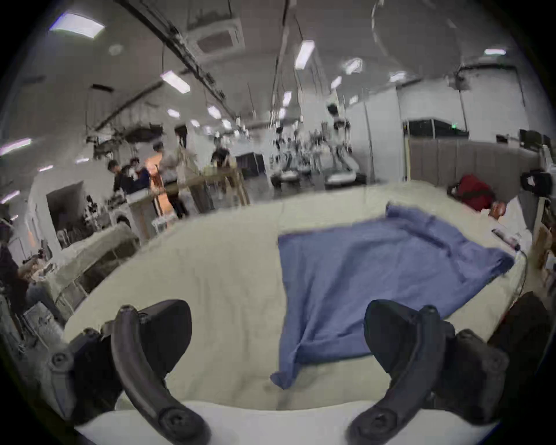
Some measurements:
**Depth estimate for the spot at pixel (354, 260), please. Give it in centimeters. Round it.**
39 centimeters

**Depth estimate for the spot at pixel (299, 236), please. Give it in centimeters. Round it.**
57 centimeters

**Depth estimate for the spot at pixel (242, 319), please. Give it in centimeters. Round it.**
30 centimeters

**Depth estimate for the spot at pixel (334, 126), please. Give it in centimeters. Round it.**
222 centimeters

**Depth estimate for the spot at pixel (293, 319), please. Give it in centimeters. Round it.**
28 centimeters

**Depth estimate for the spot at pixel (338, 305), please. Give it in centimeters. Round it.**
29 centimeters

